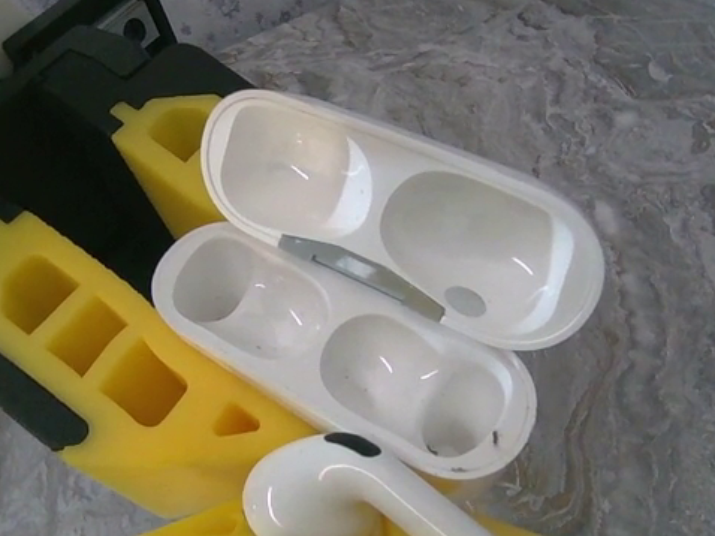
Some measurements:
Q1. Which one, the earbud at pixel (317, 493) or the lid at pixel (447, 231), is farther from the gripper's fingertips?
A1. the lid

Q2. Down or up in the picture: which way must the charging case at pixel (382, 265) go to end up at the earbud at pixel (317, 493)?
A2. down

